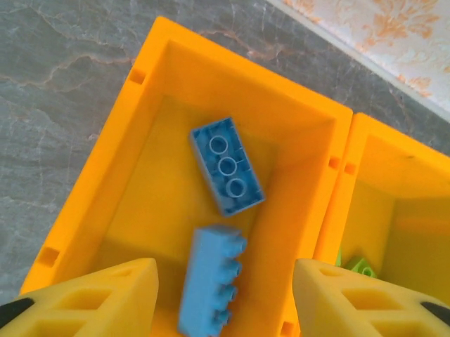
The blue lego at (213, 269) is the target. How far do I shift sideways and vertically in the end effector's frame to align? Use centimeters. 0.7 centimeters to the left / 5.3 centimeters down.
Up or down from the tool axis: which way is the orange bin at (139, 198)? Down.
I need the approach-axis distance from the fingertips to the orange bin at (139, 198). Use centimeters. 9.8 centimeters.
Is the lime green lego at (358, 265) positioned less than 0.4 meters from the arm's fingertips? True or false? True.
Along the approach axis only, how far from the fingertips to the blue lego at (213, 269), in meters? 0.052 meters.
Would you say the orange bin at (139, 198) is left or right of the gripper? Left.
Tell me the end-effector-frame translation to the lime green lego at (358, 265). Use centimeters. 10.7 centimeters to the right / 9.3 centimeters down / 9.7 centimeters forward.
